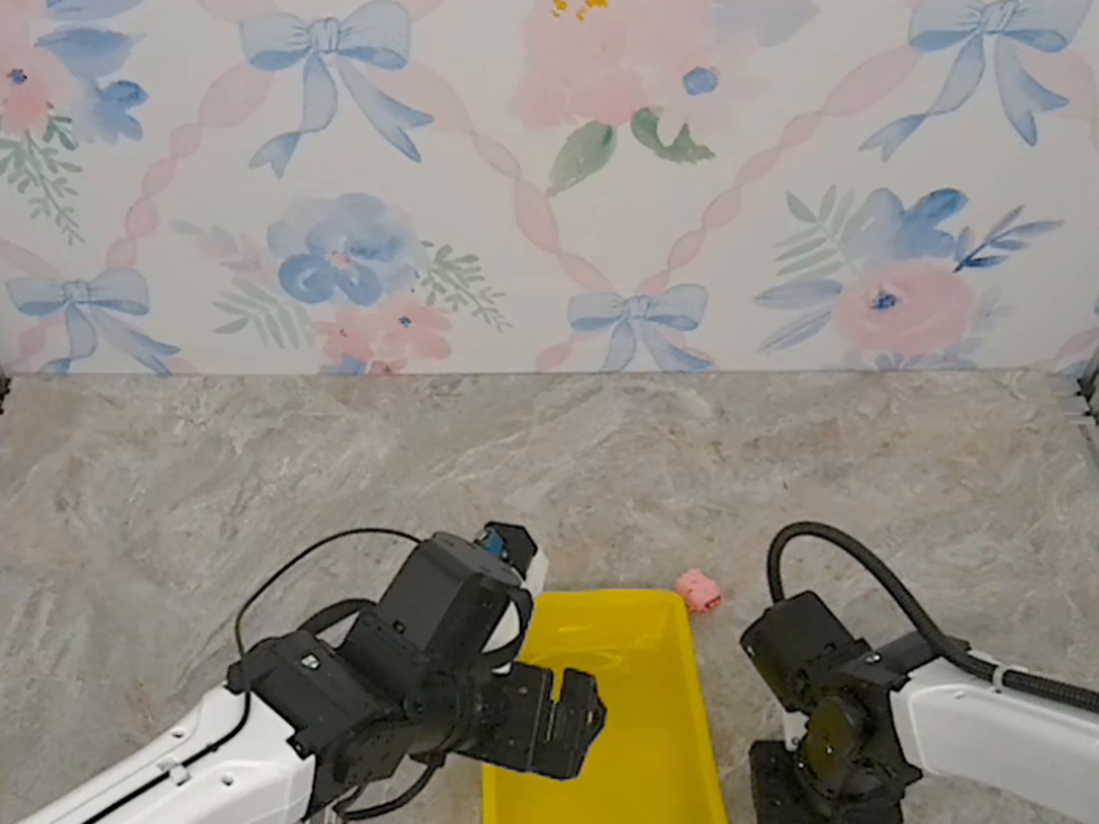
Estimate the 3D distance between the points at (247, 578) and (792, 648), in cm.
51.7
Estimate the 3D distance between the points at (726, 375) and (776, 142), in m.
0.270
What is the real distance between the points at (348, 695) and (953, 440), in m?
0.818
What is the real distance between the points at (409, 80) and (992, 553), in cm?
68.3
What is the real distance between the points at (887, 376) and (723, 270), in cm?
23.1
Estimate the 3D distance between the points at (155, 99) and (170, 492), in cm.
36.5
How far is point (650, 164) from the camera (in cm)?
106.1
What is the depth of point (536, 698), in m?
0.706
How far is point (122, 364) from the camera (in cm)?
124.5
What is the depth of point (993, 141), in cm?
104.0
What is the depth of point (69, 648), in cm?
102.5
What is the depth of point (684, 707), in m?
0.914
